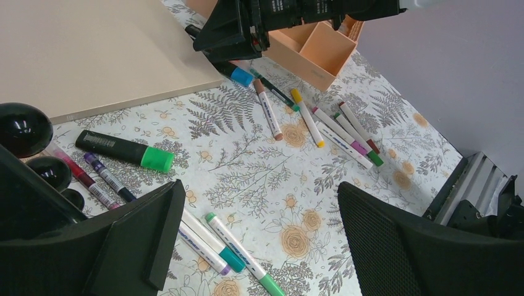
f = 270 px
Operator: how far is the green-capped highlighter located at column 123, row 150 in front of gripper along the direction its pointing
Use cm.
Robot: 11.4 cm
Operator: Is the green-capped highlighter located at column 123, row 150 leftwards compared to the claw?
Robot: Yes
